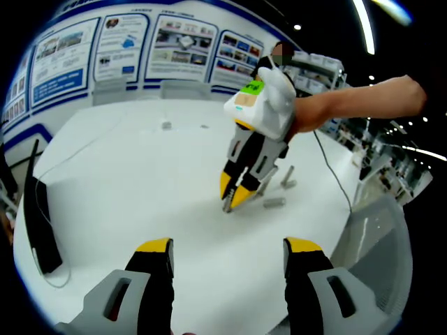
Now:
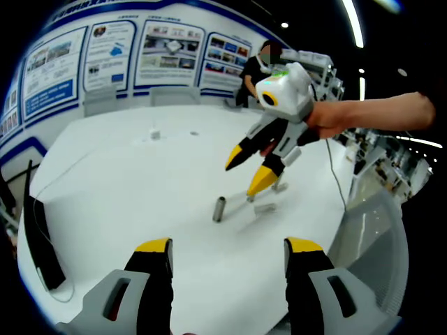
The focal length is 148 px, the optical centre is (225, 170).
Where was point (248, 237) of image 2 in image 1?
[252, 232]
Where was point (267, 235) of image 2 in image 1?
[271, 231]
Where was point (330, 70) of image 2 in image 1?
[340, 74]
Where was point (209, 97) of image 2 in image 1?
[219, 94]
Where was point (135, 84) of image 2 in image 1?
[145, 77]
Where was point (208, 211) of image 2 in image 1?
[211, 203]
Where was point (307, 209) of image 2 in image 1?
[312, 209]
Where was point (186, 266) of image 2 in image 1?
[186, 256]
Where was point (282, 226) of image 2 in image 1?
[287, 223]
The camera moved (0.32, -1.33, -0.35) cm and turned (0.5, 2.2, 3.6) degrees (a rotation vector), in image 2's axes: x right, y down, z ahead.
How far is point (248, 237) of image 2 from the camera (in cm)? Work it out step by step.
In image 1: (252, 232)
Lens distortion: too large to triangulate
Depth ≈ 24.7 cm
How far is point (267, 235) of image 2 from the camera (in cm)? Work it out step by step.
In image 1: (271, 231)
Lens distortion: too large to triangulate
Depth ≈ 25.6 cm
